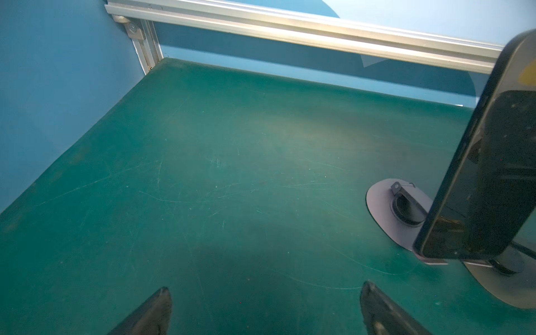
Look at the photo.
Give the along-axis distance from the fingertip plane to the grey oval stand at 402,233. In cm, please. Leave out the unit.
8.6
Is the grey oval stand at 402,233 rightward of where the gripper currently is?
yes
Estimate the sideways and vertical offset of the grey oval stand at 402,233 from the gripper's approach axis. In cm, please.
14.2 to the right, 3.8 down
